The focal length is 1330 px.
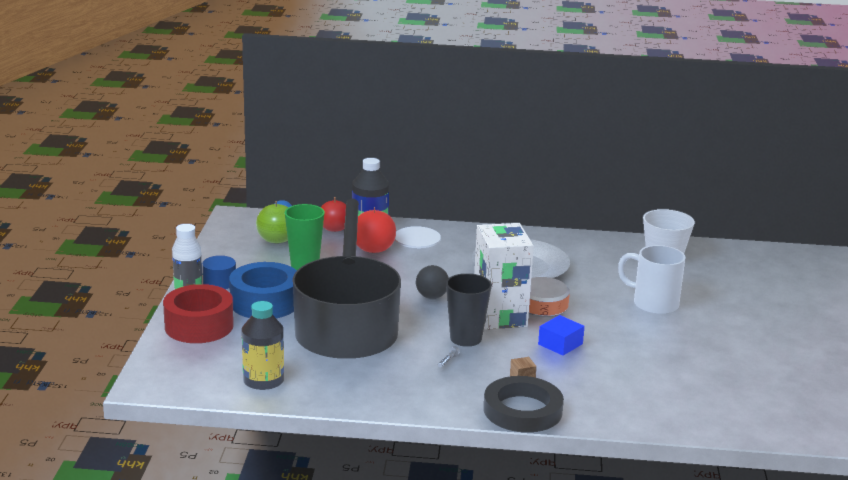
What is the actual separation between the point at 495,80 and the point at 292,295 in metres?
0.797

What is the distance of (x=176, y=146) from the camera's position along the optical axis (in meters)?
4.578

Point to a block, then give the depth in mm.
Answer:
[561, 335], 2068 mm

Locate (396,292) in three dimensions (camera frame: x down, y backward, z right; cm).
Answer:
(8.1, -205.6, -4.3)

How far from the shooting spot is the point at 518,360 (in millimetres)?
2002

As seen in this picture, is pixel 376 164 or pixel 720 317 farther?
pixel 376 164

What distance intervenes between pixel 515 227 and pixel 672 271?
27.2cm

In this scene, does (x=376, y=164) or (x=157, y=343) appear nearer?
(x=157, y=343)

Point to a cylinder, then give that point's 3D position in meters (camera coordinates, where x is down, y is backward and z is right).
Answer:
(218, 270), at (0.051, -2.224, -0.344)

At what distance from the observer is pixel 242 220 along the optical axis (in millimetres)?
2497

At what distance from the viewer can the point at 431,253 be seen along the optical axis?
2394 mm

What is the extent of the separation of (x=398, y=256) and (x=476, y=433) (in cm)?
56.6

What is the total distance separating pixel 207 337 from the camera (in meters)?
2.076

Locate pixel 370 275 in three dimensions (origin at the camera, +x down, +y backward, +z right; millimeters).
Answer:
(58, -2161, -87)

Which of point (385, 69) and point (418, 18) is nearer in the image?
point (385, 69)

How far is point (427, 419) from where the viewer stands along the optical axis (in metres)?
1.901

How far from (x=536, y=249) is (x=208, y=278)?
0.591 m

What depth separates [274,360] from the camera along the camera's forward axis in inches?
76.59

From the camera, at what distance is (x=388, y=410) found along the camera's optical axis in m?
1.920
